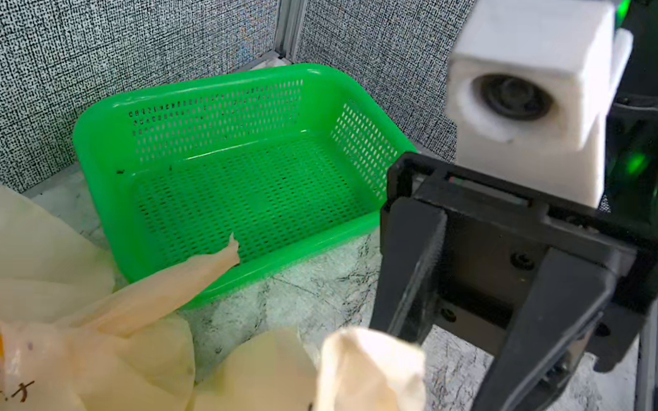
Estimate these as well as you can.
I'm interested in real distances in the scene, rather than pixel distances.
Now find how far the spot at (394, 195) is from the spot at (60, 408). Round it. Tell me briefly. Looks like 8 inches.
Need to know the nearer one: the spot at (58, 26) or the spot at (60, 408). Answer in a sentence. The nearer one is the spot at (60, 408).
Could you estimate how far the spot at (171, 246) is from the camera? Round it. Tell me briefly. 19 inches, roughly.
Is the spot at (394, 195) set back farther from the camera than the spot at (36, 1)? No
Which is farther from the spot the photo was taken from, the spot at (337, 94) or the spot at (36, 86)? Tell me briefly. Farther: the spot at (337, 94)
